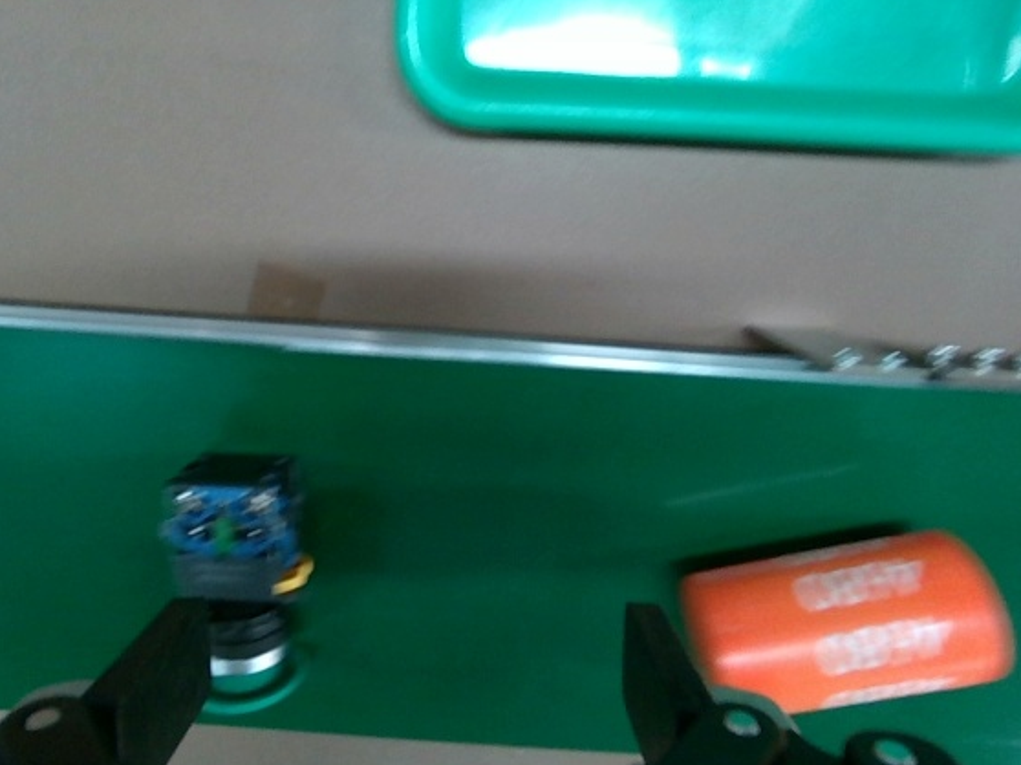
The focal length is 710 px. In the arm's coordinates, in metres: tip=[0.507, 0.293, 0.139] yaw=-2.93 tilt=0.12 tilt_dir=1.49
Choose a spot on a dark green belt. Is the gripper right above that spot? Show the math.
Dark green belt: at (522, 452)
Spot straight below the gripper: (441, 494)
Gap right in the picture ≈ 0.027 m
Gap up in the picture ≈ 0.015 m
Picture right, in the arm's axes = (cos(yaw), sin(yaw)) = (cos(-2.93), sin(-2.93)) = (-0.978, -0.210)
Picture up, in the arm's axes = (-sin(yaw), cos(yaw)) = (0.210, -0.978)
Move = gap right × picture right + gap up × picture up = 0.027 × (-0.978, -0.210) + 0.015 × (0.210, -0.978) = (-0.023, -0.020) m
New position = tip + move = (0.507, 0.293) + (-0.023, -0.020) = (0.484, 0.273) m
Length of the move = √((-0.023)² + (-0.020)²) = 0.030 m
Lined up (within 0.02 m)? 0.030 ≥ 0.02, so no
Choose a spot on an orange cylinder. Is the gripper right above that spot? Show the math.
Orange cylinder: at (842, 626)
Spot straight below the gripper: (441, 494)
Gap right in the picture ≈ 0.124 m
Gap up in the picture ≈ -0.035 m
Picture right, in the arm's axes = (cos(yaw), sin(yaw)) = (cos(-2.93), sin(-2.93)) = (-0.978, -0.210)
Picture up, in the arm's axes = (-sin(yaw), cos(yaw)) = (0.210, -0.978)
Move = gap right × picture right + gap up × picture up = 0.124 × (-0.978, -0.210) + (-0.035) × (0.210, -0.978) = (-0.129, 0.008) m
New position = tip + move = (0.507, 0.293) + (-0.129, 0.008) = (0.378, 0.301) m
Length of the move = √((-0.129)² + 0.008²) = 0.129 m
Lined up (within 0.02 m)? 0.129 ≥ 0.02, so no
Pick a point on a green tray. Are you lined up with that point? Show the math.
Green tray: at (721, 30)
Spot straight below the gripper: (441, 494)
Gap right in the picture ≈ 0.103 m
Gap up in the picture ≈ 0.156 m
Picture right, in the arm's axes = (cos(yaw), sin(yaw)) = (cos(-2.93), sin(-2.93)) = (-0.978, -0.210)
Picture up, in the arm's axes = (-sin(yaw), cos(yaw)) = (0.210, -0.978)
Move = gap right × picture right + gap up × picture up = 0.103 × (-0.978, -0.210) + 0.156 × (0.210, -0.978) = (-0.068, -0.174) m
New position = tip + move = (0.507, 0.293) + (-0.068, -0.174) = (0.439, 0.119) m
Length of the move = √((-0.068)² + (-0.174)²) = 0.187 m
Lined up (within 0.02 m)? 0.187 ≥ 0.02, so no
